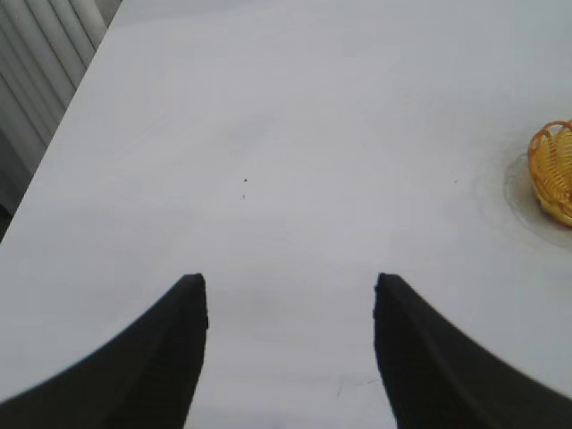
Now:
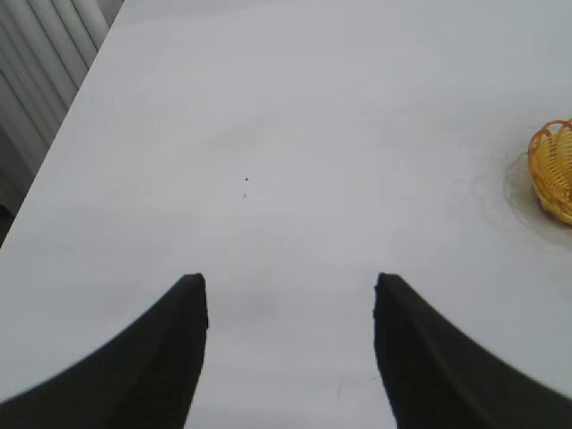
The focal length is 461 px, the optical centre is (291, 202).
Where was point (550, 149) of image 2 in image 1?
[550, 150]
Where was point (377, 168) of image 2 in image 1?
[377, 169]
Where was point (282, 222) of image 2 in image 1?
[282, 223]
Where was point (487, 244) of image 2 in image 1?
[487, 245]
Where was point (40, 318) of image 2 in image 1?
[37, 319]
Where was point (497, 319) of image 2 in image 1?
[497, 320]
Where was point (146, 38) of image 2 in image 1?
[145, 39]
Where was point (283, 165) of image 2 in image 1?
[282, 166]
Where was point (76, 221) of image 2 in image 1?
[74, 221]
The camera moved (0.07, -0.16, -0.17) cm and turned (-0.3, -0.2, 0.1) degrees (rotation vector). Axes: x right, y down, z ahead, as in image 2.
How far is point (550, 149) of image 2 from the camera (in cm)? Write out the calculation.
Match in image 1: (550, 150)
Lens distortion: small
Corrected for the turn = (550, 150) rotated by (0.3, 0.2, -0.1) degrees = (552, 147)
Disparity in x = 552 − 550 = 2 px, too small to triangulate
Depth by eye ≈ 41.8 cm
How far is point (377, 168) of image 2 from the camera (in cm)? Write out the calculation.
Match in image 1: (377, 169)
Lens distortion: small
Corrected for the turn = (377, 169) rotated by (0.3, 0.2, -0.1) degrees = (379, 166)
Disparity in x = 379 − 377 = 2 px, too small to triangulate
Depth by eye ≈ 44.8 cm
